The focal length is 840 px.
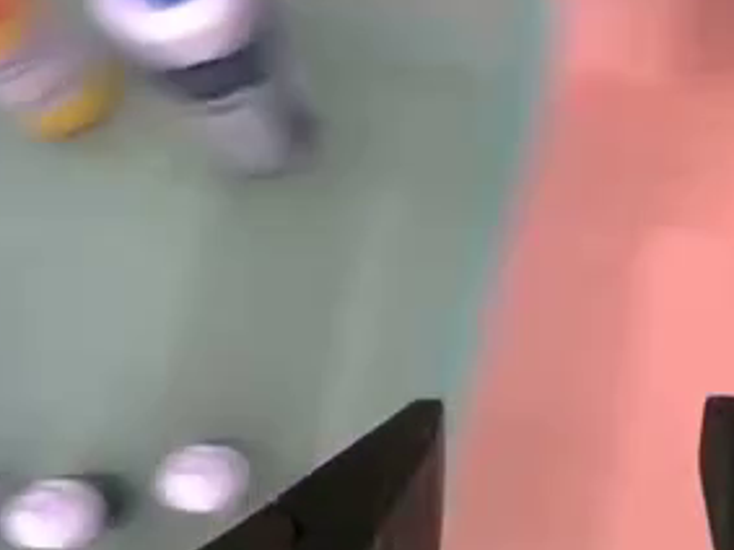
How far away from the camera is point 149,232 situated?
0.924 feet

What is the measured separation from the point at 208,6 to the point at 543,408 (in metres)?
0.154

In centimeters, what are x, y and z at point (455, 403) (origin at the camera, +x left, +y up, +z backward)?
(-2.9, -4.1, -26.6)

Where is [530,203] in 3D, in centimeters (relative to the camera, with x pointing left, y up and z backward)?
(-5.5, 2.4, -27.5)

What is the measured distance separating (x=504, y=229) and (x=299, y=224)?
0.218 ft

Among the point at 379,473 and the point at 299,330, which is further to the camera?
the point at 299,330

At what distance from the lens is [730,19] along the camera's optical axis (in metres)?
0.282

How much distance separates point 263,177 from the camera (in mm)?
282

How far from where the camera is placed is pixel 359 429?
0.267 metres

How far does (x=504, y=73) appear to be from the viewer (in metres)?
0.283

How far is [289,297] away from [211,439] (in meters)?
0.050

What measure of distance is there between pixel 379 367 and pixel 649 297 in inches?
3.59

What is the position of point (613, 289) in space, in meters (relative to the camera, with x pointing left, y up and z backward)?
(-0.081, -0.005, -0.269)

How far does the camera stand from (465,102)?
0.282 meters

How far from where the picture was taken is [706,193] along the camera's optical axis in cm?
27.2

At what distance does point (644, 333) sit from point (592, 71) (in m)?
0.092

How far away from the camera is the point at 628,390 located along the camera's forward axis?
10.34 inches

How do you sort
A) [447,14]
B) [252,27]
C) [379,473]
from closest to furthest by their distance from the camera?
1. [379,473]
2. [252,27]
3. [447,14]

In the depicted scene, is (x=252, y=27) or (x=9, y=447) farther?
(x=9, y=447)

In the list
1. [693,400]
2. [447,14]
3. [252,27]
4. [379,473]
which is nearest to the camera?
[379,473]

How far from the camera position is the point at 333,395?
10.60 inches

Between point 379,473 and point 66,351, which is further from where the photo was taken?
point 66,351

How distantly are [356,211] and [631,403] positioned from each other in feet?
0.358
